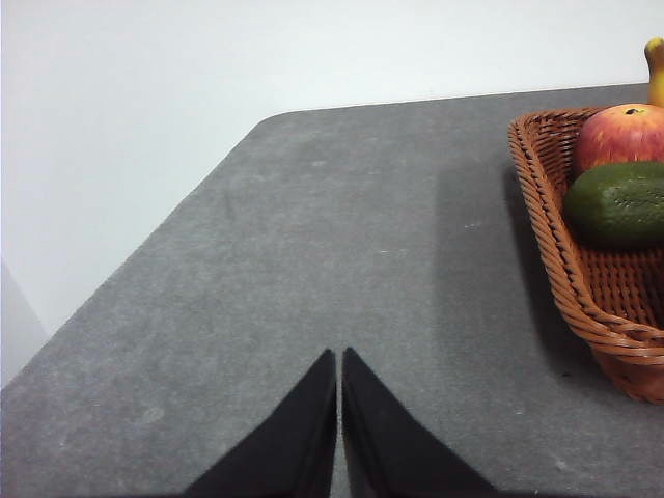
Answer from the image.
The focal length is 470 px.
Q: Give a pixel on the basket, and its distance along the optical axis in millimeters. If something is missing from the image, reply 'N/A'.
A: x=560, y=271, 233 mm
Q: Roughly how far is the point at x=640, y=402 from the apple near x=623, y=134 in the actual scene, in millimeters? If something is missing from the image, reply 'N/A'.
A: 193
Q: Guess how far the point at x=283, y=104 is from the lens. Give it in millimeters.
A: 740
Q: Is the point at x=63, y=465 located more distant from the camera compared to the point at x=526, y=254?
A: Nope.
